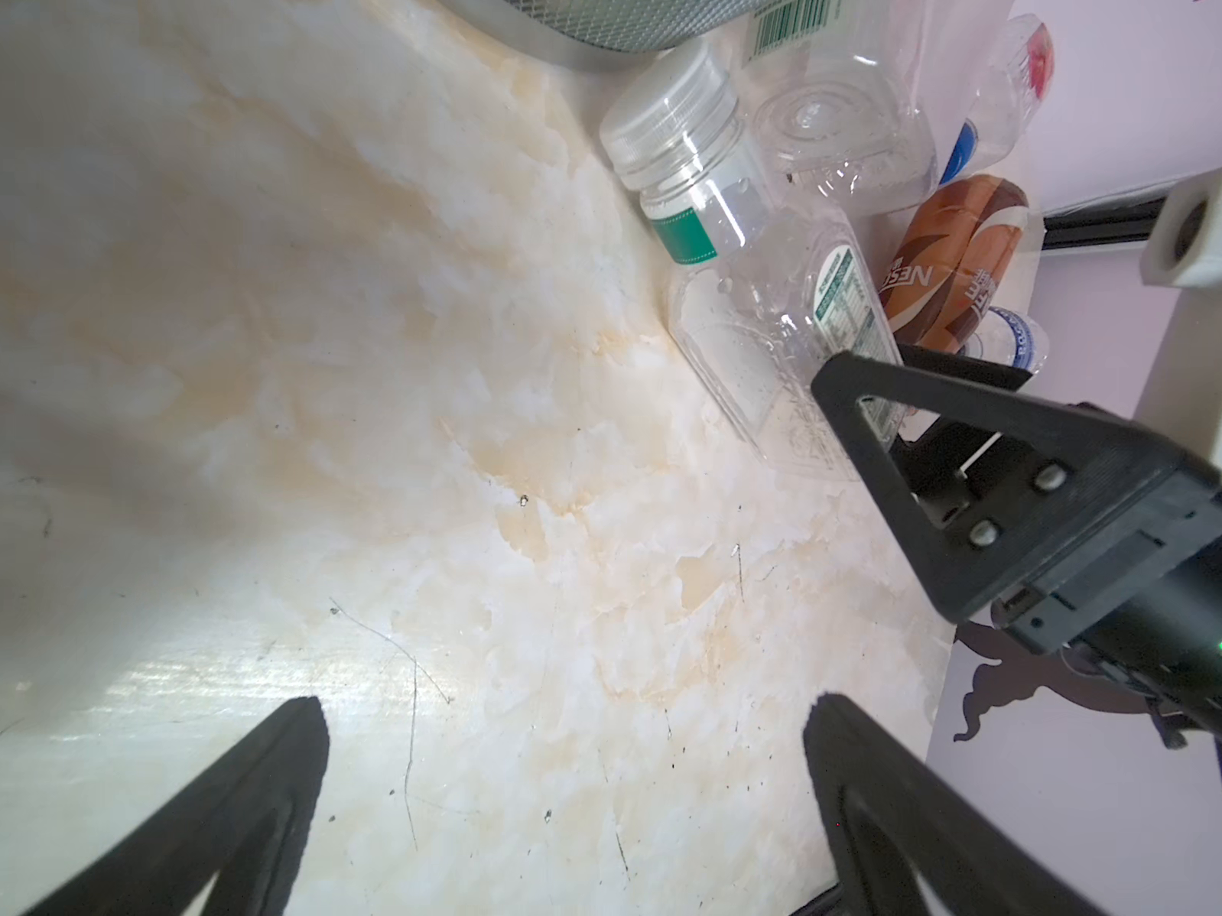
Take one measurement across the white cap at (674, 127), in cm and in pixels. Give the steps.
True span: about 3.1 cm
Opposite edges: (638, 76), (696, 158)
Span in pixels = sqrt((696 - 638)^2 + (158 - 76)^2) = 100 px
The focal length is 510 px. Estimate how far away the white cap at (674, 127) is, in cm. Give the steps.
Depth = focal length * true span / span in pixels = 510 * 3.1 / 100 = 15.8 cm
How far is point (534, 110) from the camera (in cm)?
16.1
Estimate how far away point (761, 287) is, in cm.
18.1
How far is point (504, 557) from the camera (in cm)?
17.6
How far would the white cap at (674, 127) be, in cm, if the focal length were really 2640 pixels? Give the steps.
Depth = focal length * true span / span in pixels = 2640 * 3.1 / 100 = 81.8 cm
